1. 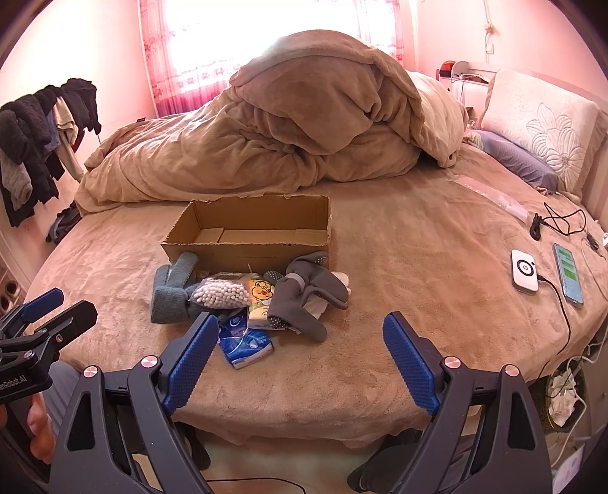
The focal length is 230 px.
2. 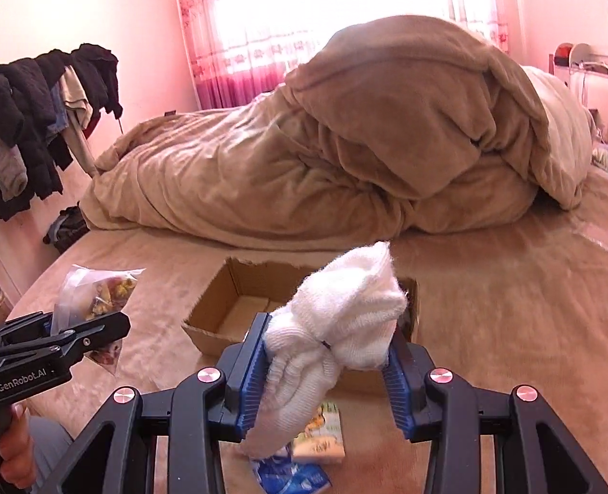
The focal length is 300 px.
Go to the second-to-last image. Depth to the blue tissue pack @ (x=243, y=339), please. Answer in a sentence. Along the camera's viewing axis, the blue tissue pack @ (x=243, y=339) is 254 mm out.
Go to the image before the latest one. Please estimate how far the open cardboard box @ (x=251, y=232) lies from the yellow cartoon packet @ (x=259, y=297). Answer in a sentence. Measured in 3D, the distance from the open cardboard box @ (x=251, y=232) to the yellow cartoon packet @ (x=259, y=297) is 175 mm.
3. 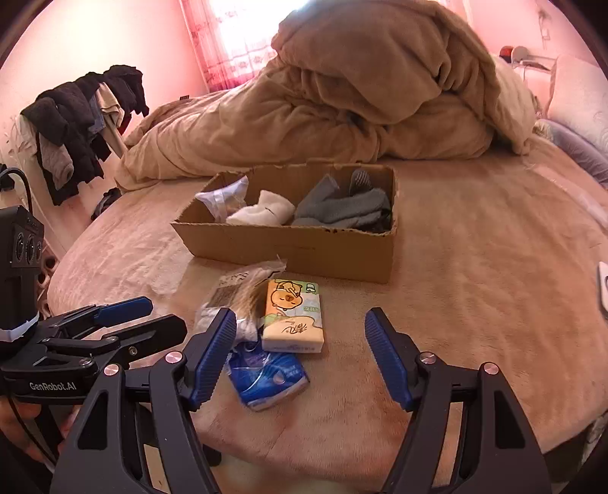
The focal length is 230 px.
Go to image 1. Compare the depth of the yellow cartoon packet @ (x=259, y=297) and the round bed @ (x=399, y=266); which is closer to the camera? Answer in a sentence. The yellow cartoon packet @ (x=259, y=297) and the round bed @ (x=399, y=266) differ in depth, and the closer of them is the yellow cartoon packet.
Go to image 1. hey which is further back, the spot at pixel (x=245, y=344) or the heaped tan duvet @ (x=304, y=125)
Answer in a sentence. As for the spot at pixel (x=245, y=344) and the heaped tan duvet @ (x=304, y=125), the farther away is the heaped tan duvet @ (x=304, y=125).
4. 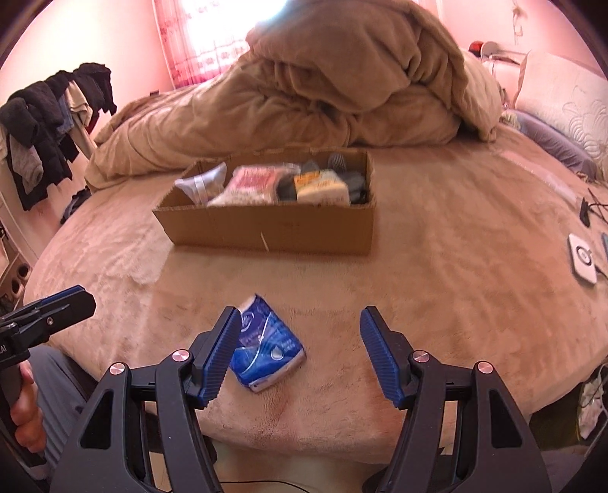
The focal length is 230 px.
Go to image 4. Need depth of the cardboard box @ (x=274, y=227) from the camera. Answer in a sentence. Along the camera's viewing axis, the cardboard box @ (x=274, y=227) is 229 mm out.
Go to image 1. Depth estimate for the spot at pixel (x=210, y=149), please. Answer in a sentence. The z-distance from the camera to the spot at pixel (x=210, y=149) is 472 mm.
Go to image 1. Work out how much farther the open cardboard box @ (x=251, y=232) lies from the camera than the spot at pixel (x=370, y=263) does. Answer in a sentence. The open cardboard box @ (x=251, y=232) is farther from the camera than the spot at pixel (x=370, y=263) by 80 mm.
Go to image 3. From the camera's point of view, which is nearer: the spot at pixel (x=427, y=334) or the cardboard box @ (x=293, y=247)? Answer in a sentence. In the depth comparison of the spot at pixel (x=427, y=334) and the cardboard box @ (x=293, y=247), the closer one is the spot at pixel (x=427, y=334).
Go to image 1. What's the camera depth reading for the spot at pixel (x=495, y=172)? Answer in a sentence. The distance from the camera to the spot at pixel (x=495, y=172) is 599 mm.
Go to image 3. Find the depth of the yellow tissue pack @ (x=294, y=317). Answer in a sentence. Looking through the camera, the yellow tissue pack @ (x=294, y=317) is about 175 mm away.
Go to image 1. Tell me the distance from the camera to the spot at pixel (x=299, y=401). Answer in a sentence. Looking through the camera, the spot at pixel (x=299, y=401) is about 218 mm away.
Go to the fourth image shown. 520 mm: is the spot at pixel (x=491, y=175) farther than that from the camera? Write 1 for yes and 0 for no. 0
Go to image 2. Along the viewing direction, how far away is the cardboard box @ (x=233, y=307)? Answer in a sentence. The distance from the camera to the cardboard box @ (x=233, y=307) comes out to 411 mm.
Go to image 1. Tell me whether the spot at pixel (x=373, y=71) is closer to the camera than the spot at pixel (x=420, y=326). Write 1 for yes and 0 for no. 0
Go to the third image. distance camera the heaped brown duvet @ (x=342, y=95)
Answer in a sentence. The heaped brown duvet @ (x=342, y=95) is at a depth of 353 mm.
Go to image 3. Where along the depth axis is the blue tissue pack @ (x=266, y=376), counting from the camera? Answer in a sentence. Seen from the camera, the blue tissue pack @ (x=266, y=376) lies at a depth of 162 mm.
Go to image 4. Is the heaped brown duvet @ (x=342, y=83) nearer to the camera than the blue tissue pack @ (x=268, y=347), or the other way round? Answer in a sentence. Out of the blue tissue pack @ (x=268, y=347) and the heaped brown duvet @ (x=342, y=83), closest to the camera is the blue tissue pack.
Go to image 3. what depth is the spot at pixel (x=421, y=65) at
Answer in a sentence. Seen from the camera, the spot at pixel (x=421, y=65) lies at a depth of 250 mm.
